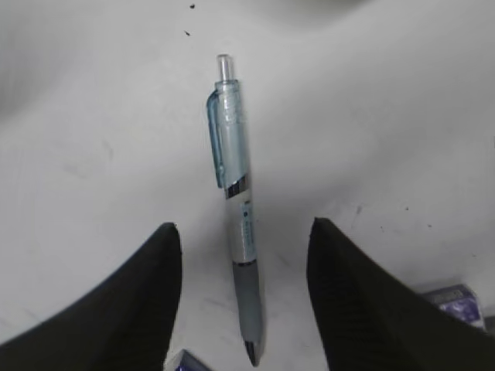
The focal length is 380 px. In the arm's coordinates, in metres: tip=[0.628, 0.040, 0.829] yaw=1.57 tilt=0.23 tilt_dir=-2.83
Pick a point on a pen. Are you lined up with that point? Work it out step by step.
Pen: at (236, 201)
Going straight down, the gripper lands at: (250, 209)
Error right in the image ≈ -0.006 m
Error up in the image ≈ 0.004 m
Image right, in the arm's axes = (cos(yaw), sin(yaw)) = (cos(1.57), sin(1.57)) = (0.001, 1.000)
Image up, in the arm's axes = (-sin(yaw), cos(yaw)) = (-1.000, 0.001)
Move = error right * image right + error up * image up = -0.006 * (0.001, 1.000) + 0.004 * (-1.000, 0.001) = (-0.004, -0.006) m
New position = tip + move = (0.628, 0.040) + (-0.004, -0.006) = (0.624, 0.034) m
Distance to move = sqrt((-0.004)^2 + (-0.006)^2) = 0.007 m
Lined up (within 0.02 m)? 0.007 < 0.02, so yes
